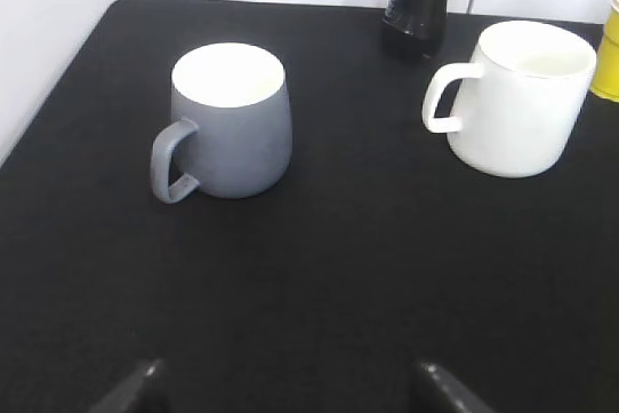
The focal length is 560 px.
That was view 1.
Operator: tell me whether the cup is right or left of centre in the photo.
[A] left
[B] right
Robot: B
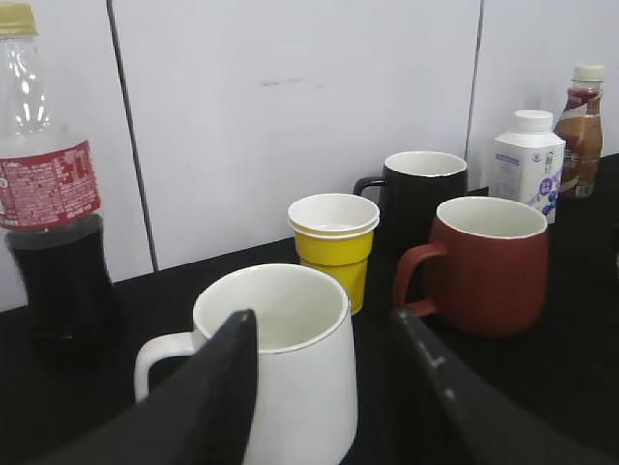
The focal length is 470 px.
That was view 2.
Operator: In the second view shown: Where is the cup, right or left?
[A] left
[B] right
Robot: B
